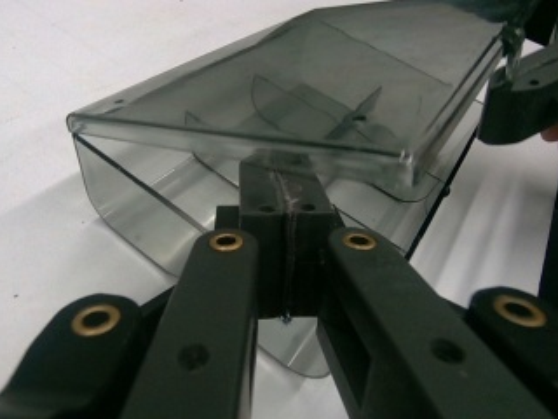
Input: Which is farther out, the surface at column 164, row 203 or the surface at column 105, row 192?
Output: the surface at column 105, row 192
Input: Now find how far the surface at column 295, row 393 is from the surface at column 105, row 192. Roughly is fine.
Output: 4 in
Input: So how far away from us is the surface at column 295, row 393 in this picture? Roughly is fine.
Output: 5 in
